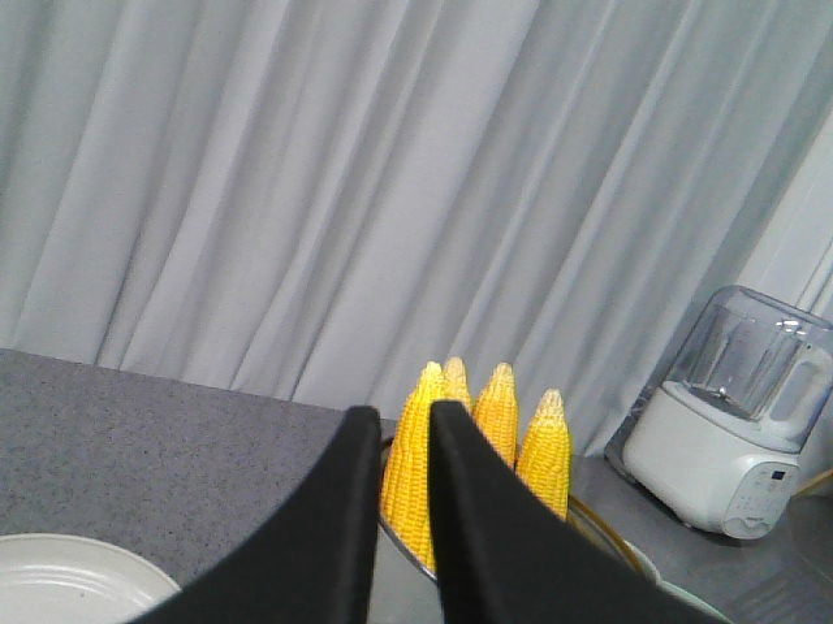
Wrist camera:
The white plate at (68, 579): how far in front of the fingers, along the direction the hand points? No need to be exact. Around 24 centimetres to go.
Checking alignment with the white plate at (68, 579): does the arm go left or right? I'm going with left.
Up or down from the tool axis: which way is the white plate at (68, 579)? Shift down.
